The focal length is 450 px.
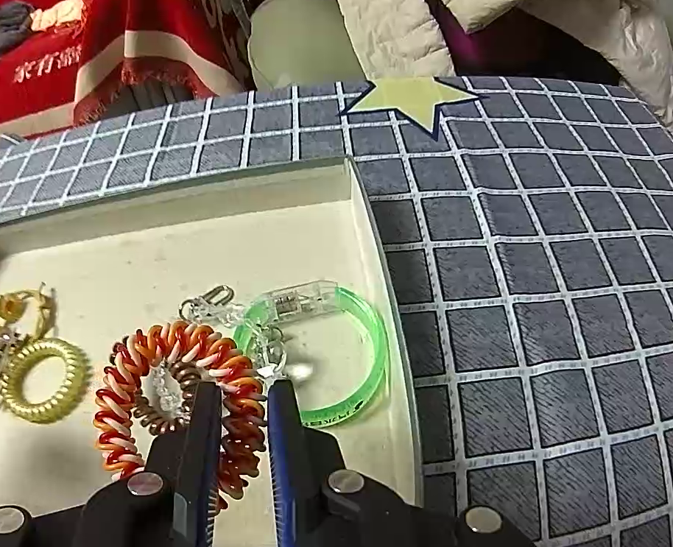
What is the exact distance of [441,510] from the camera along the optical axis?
17.3cm

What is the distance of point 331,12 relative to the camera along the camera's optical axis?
2.069 feet

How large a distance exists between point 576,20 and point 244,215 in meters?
0.570

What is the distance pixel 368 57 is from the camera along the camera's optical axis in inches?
21.27

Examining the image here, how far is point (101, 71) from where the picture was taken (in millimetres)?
746

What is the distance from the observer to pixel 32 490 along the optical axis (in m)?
0.173

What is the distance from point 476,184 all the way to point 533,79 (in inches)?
7.29

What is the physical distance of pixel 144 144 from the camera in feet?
1.157

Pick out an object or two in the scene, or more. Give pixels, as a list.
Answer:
- red-orange-white spiral hair tie (172,398)

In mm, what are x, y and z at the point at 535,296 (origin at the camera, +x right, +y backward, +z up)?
(113, -237, -12)

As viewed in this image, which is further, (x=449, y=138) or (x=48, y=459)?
(x=449, y=138)

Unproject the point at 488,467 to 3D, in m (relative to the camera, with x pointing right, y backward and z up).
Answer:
(0.072, -0.182, -0.084)

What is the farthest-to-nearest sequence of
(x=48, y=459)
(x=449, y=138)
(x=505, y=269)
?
(x=449, y=138), (x=505, y=269), (x=48, y=459)

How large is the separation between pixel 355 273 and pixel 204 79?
71.3 centimetres

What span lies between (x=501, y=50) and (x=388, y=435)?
1.760 feet

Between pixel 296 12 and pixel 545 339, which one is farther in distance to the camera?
pixel 296 12

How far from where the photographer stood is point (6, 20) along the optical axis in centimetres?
93.0

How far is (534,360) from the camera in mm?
214
